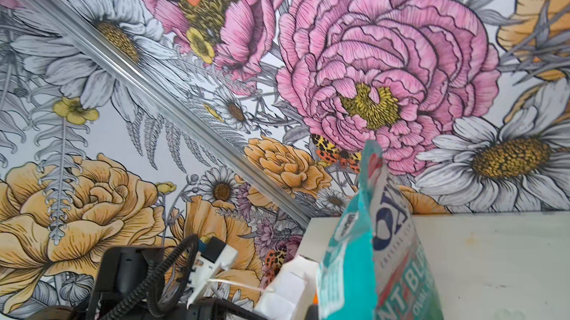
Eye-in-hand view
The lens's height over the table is 483 millimeters.
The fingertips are 406 millimeters off the table.
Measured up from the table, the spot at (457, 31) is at 341 millimeters.
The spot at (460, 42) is 328 millimeters above the table.
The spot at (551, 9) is 319 millimeters above the table.
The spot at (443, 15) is 364 millimeters above the table.
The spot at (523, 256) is 0 millimeters above the table.
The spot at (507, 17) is 330 millimeters above the table.
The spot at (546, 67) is 261 millimeters above the table.
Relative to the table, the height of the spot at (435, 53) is 329 millimeters.
